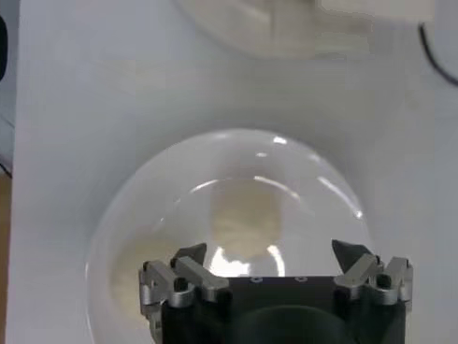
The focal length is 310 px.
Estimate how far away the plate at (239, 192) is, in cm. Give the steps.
Actual size ≈ 28.3 cm
Opposite edges: (86, 271), (341, 177)
Size in pixels = √((341 - 86)² + (271 - 177)²) = 272 px
Distance from the camera = focal length × actual size / size in pixels = 310 × 28.3 / 272 = 32.3 cm
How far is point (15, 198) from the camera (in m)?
0.296
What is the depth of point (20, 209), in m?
0.297
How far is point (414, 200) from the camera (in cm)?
40.5
